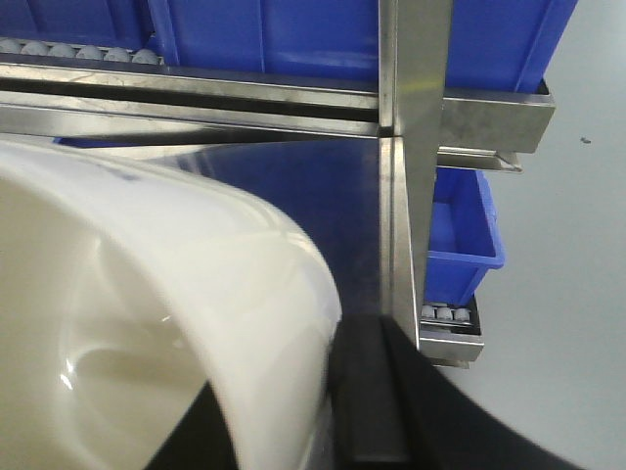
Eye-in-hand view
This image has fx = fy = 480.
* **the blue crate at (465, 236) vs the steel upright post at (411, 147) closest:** the steel upright post
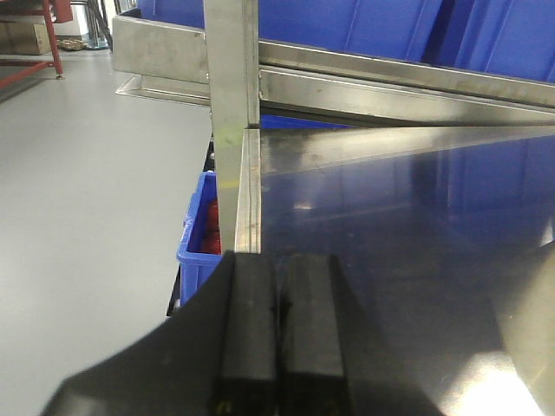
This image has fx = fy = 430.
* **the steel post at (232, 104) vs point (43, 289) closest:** the steel post at (232, 104)
